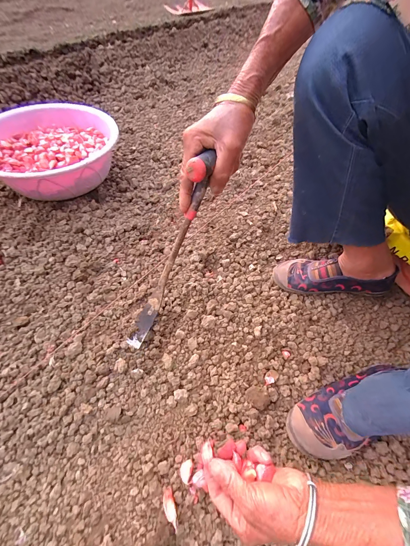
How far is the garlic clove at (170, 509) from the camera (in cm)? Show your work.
Opposite edges: (165, 488), (175, 532)
Actual size parallel to the image plane ≈ 6.2 cm
Apparent size = √((175 − 165)² + (532 − 488)²) = 45 px
Focal length ≈ 230 px
Distance from the camera = focal length × actual size / apparent size = 230 × 6.2 / 45 = 31.7 cm
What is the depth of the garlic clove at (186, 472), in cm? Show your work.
Opposite edges: (190, 459), (184, 484)
Actual size parallel to the image plane ≈ 3.8 cm
Apparent size = √((190 − 184)² + (484 − 459)²) = 26 px
Distance from the camera = focal length × actual size / apparent size = 230 × 3.8 / 26 = 33.6 cm
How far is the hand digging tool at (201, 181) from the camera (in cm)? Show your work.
Opposite edges: (206, 149), (136, 349)
Actual size parallel to the image plane ≈ 30.3 cm
Apparent size = √((206 − 136)² + (349 − 149)²) = 212 px
Distance from the camera = focal length × actual size / apparent size = 230 × 30.3 / 212 = 32.9 cm
